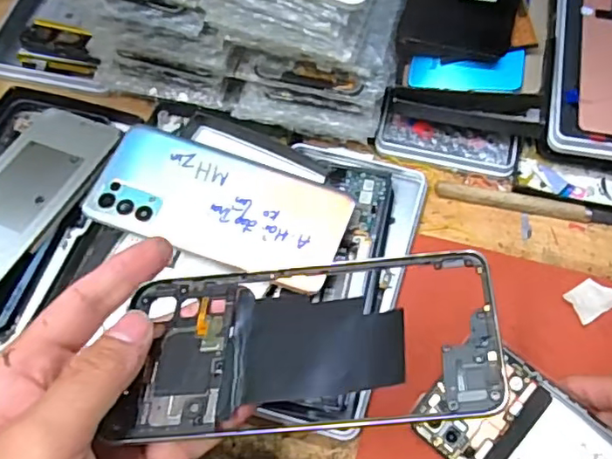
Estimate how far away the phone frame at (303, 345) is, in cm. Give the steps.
Edge pixels: (100, 426), (506, 386)
Real span ~ 16.8 cm
Apparent span = sqrt((506 - 100)**2 + (426 - 386)**2) = 408 px
Focal length ~ 580 px
Depth = focal length * real span / apparent span = 580 * 16.8 / 408 = 23.9 cm
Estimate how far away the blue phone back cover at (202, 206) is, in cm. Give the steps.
Edge pixels: (104, 167), (339, 247)
Real span ~ 15.4 cm
Apparent span = sqrt((339 - 104)**2 + (247 - 167)**2) = 248 px
Depth = focal length * real span / apparent span = 580 * 15.4 / 248 = 36.0 cm
